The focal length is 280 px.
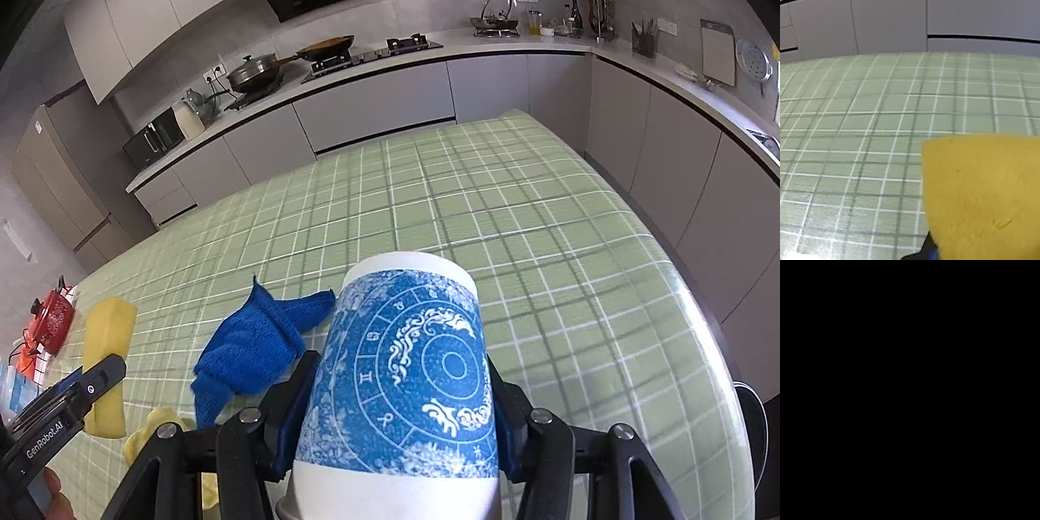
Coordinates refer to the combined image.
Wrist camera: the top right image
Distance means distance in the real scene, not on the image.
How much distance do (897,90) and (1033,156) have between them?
0.28m

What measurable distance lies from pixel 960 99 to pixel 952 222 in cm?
25.7

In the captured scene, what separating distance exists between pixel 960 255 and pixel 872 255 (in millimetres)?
136

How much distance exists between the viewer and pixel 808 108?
1.226ft

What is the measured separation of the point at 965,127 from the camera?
0.31 m

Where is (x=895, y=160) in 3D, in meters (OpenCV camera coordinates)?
(-0.016, 0.031, 0.283)

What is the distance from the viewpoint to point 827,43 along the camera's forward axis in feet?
5.44

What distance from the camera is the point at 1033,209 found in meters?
0.10

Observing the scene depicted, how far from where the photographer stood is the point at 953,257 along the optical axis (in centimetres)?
9.9

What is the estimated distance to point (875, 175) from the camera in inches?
10.72

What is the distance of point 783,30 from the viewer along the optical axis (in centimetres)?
162.6

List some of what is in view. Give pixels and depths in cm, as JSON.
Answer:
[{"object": "desk", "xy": [820, 144], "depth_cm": 31.7}, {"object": "yellow sponge", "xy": [996, 243], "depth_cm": 9.7}]

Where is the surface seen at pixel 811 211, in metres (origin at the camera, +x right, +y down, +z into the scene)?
(-0.101, 0.074, 0.251)

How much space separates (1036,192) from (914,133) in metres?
0.21

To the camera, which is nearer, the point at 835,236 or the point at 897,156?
the point at 835,236

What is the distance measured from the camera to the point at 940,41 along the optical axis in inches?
61.03

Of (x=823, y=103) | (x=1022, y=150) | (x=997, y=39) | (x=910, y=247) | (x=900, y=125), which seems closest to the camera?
(x=1022, y=150)

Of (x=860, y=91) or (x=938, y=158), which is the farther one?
(x=860, y=91)
